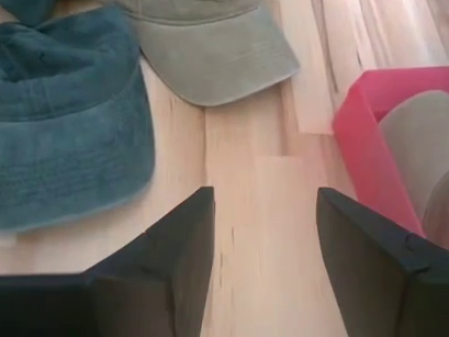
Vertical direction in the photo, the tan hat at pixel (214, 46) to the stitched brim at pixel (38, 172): down.
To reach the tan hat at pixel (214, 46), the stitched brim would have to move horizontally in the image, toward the right.
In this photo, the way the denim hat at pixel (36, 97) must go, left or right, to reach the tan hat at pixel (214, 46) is right.
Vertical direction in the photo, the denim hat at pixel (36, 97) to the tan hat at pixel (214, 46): up.
